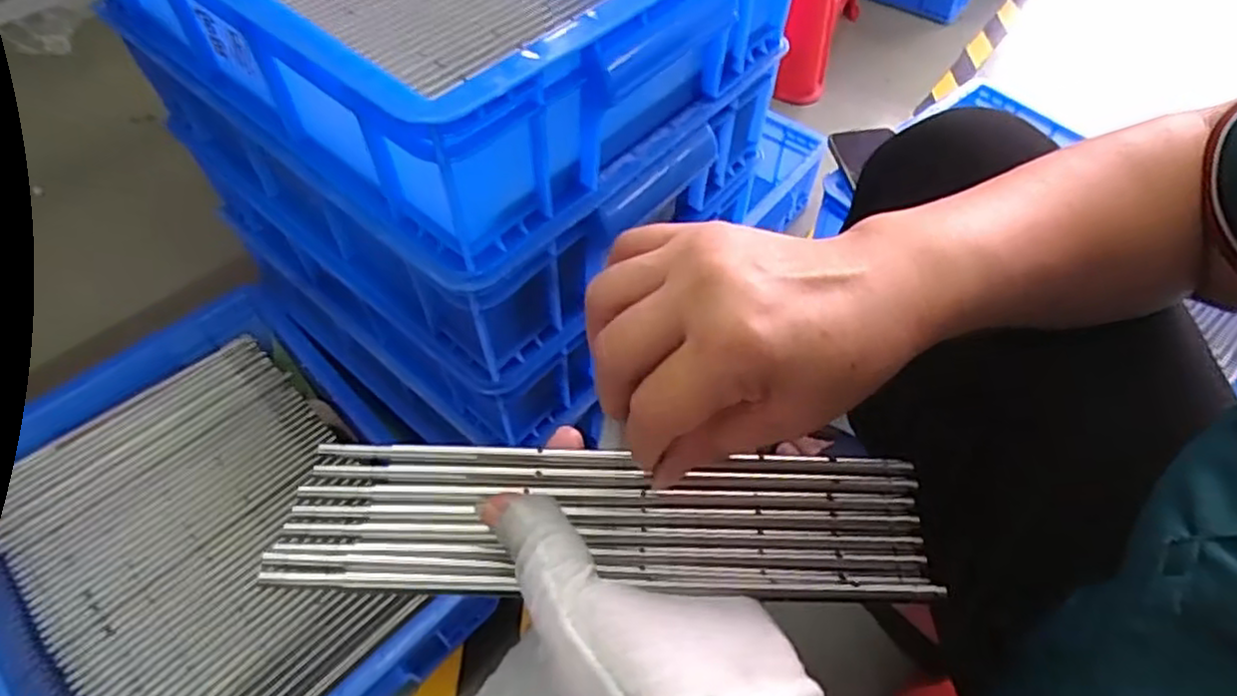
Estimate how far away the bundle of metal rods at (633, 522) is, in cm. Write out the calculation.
Edge pixels: (285, 518), (922, 535)
Real size: about 25.4 cm
Size in the image = sqrt((922 - 285)^2 + (535 - 518)^2) = 637 px
Focal length: about 700 px
Depth = focal length * real size / size in the image = 700 * 25.4 / 637 = 27.9 cm
